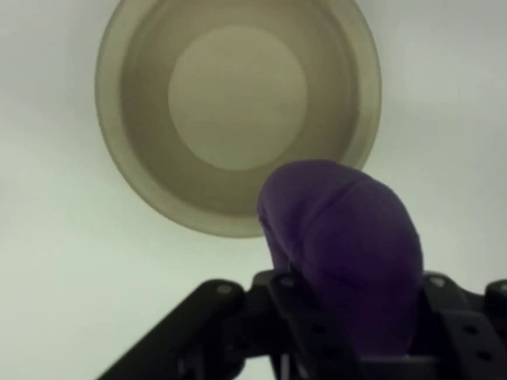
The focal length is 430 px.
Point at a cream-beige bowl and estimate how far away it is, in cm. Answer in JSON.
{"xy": [237, 88], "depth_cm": 26.3}
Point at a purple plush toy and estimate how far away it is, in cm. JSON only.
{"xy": [341, 234], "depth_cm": 12.8}
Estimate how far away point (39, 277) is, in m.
0.281
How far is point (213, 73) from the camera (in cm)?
26.0
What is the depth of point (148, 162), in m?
0.244
